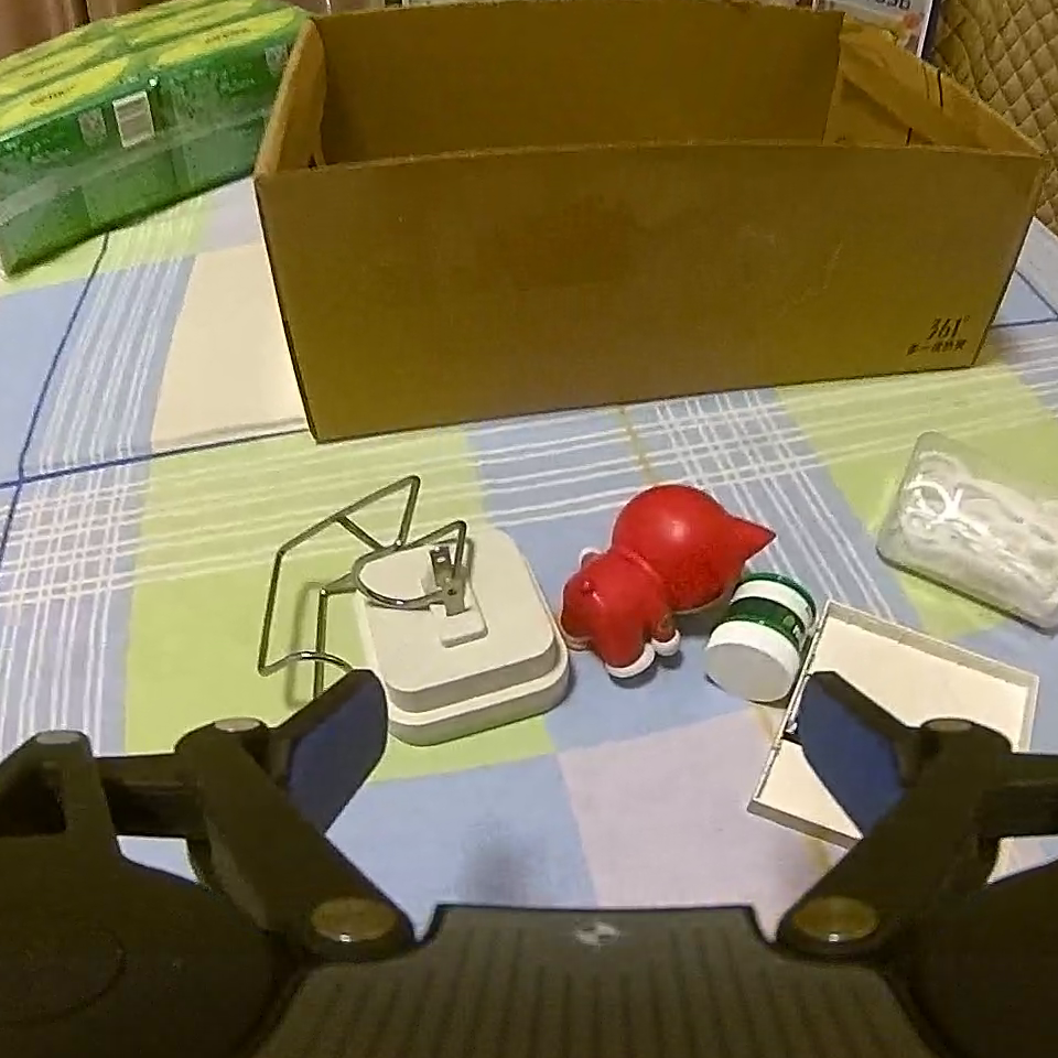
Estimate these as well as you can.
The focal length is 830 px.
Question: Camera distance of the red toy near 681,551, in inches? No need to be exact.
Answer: About 11 inches

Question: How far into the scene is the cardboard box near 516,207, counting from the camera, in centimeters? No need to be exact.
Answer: About 28 centimeters

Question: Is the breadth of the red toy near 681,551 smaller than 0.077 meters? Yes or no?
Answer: Yes

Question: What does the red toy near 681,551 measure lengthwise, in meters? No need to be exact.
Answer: About 0.06 meters

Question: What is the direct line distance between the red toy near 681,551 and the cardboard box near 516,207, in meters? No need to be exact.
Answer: About 0.13 meters

